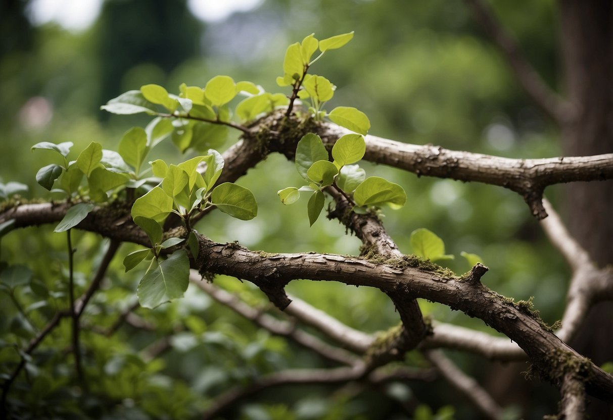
1. How long is the small green leaflet located at (164, 281) physically? Measure in cm. Digits only.
4.2
2. Where along the depth axis is the slender stem located at (75, 313), counting from the camera? Measure in cm. Digits only.
53.0
3. How far from the camera would you say the small green leaflet located at (164, 281) is? Measure in cm. Digits only.
38.3
4. What's the straight distance from the small green leaflet located at (164, 281) over to the slender stem located at (75, 313)? Measure in cm. Digits only.
19.1
